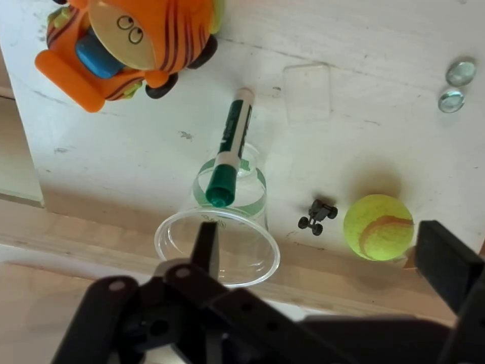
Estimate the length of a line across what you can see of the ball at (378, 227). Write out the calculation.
True size ≈ 6.0 cm
Edge pixels: (378, 194), (378, 260)
Size in pixels = 260 − 194 = 66 px
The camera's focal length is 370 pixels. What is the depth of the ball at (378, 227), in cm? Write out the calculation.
Depth = focal length × true size / size in pixels = 370 × 6.0 / 66 = 33.6 cm
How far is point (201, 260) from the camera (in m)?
0.125
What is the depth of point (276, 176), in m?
0.364
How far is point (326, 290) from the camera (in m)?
0.441
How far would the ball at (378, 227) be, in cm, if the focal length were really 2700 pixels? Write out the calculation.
Depth = focal length × true size / size in pixels = 2700 × 6.0 / 66 = 245.5 cm
